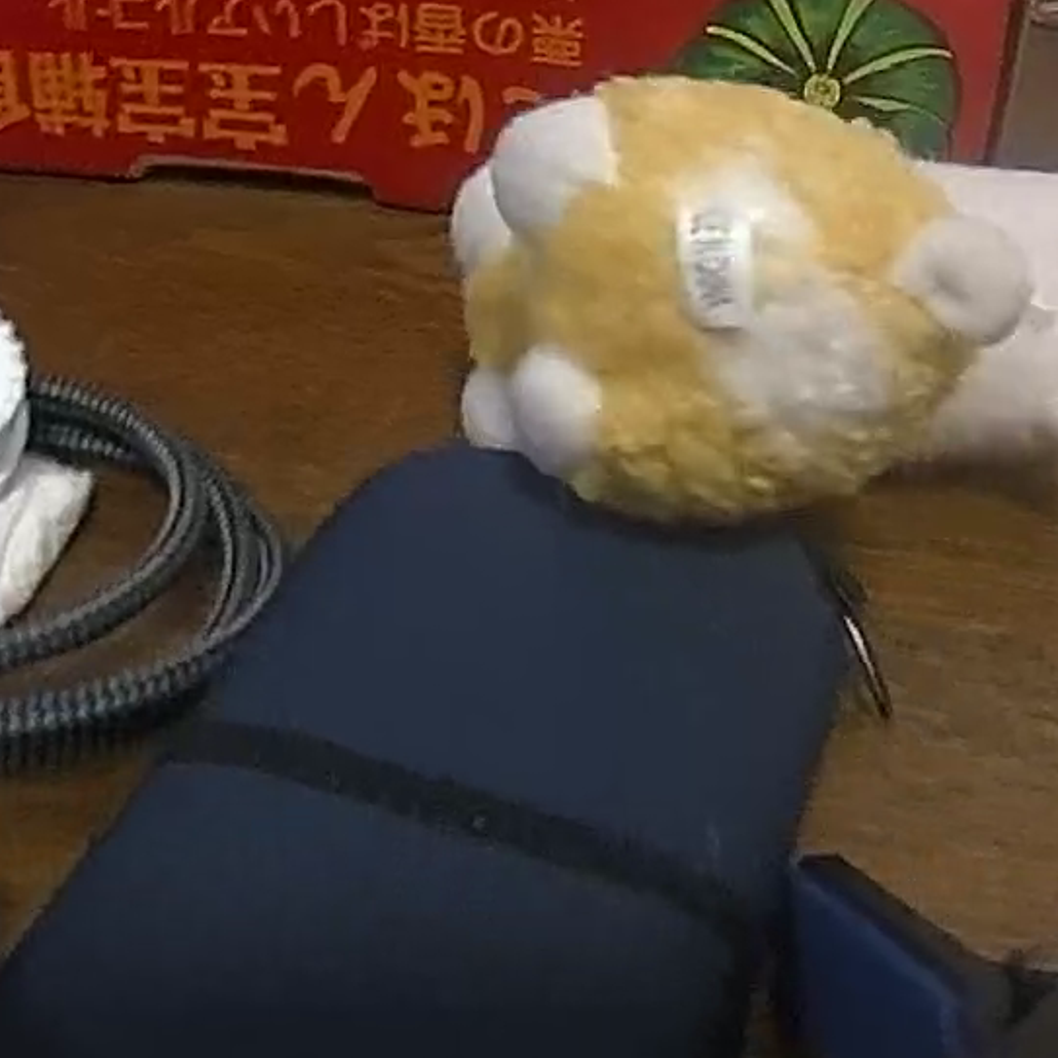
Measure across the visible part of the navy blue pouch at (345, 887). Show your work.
True size ≈ 6.9 cm
Opposite edges: (111, 821), (756, 1004)
Size in pixels = √((756 - 111)² + (1004 - 821)²) = 670 px
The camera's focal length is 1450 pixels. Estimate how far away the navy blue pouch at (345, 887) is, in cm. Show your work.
Depth = focal length · true size / size in pixels = 1450 · 6.9 / 670 = 14.9 cm
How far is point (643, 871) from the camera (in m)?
0.142
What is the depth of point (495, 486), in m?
0.189
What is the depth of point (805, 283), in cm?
16.4
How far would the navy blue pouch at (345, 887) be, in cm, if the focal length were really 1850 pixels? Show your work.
Depth = focal length · true size / size in pixels = 1850 · 6.9 / 670 = 19.1 cm
